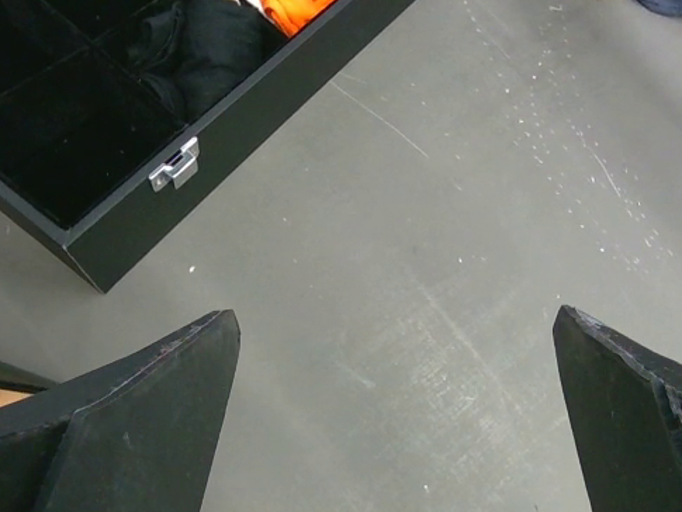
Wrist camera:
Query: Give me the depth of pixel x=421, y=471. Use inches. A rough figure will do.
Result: 12in or so.
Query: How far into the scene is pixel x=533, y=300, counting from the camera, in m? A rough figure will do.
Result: It's about 0.36m away.
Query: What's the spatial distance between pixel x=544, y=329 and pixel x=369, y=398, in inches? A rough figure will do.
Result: I'd say 5in.
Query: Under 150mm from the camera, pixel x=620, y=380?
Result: yes
